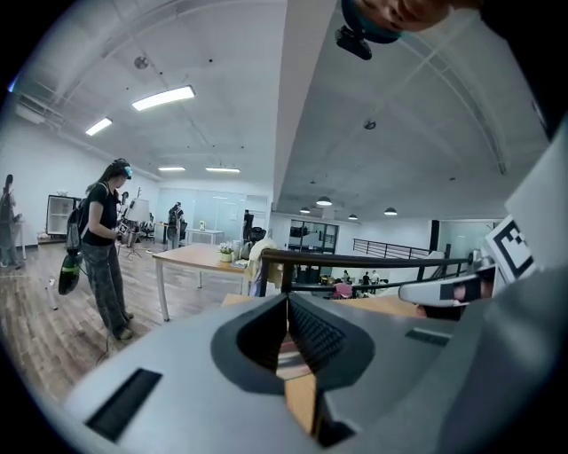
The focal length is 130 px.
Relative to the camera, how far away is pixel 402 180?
11.974 ft

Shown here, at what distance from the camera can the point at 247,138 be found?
3.382 m

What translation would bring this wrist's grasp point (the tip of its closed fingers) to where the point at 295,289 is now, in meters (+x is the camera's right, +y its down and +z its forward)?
(0.071, 0.357, 0.718)

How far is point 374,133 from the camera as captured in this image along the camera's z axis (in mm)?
2246

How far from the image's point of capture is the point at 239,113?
8.022ft

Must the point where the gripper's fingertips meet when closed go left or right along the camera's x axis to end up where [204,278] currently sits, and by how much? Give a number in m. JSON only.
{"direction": "left", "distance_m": 1.523}

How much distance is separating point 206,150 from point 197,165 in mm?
993

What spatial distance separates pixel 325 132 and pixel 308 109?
73.2 cm

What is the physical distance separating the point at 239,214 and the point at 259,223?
85.7 cm

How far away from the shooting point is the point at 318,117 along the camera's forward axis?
2.198m

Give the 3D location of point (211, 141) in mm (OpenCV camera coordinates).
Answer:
(-2241, -2675, 3422)

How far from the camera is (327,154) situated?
11.056ft

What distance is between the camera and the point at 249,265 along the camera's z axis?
2.775 ft

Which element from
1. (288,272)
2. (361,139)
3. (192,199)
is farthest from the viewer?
(192,199)

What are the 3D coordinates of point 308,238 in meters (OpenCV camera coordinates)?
(1.136, 0.503, 6.092)

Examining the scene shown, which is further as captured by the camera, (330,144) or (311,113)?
(330,144)

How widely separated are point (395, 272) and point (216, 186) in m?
7.896

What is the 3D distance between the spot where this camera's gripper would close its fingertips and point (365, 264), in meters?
0.952

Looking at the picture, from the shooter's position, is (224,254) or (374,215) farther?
(374,215)

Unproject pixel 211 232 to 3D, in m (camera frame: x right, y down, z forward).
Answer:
(-2.227, 0.169, 3.816)

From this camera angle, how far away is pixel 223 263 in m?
1.142

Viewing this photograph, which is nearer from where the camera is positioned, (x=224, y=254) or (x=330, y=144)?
(x=224, y=254)

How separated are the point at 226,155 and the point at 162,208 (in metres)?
3.398

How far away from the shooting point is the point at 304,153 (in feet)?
11.420

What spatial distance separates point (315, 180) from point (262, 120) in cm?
296.0

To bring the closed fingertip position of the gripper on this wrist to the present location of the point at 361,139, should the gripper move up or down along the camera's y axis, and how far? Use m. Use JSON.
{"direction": "up", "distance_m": 2.124}

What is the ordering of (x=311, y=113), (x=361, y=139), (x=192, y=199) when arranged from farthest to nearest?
(x=192, y=199)
(x=361, y=139)
(x=311, y=113)
